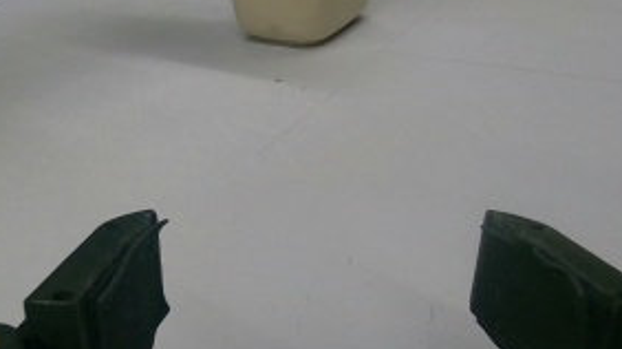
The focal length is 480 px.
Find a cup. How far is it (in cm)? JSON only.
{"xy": [298, 3], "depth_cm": 30.6}
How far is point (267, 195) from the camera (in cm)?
21.4
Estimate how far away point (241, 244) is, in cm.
19.3
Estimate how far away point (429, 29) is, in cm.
32.6
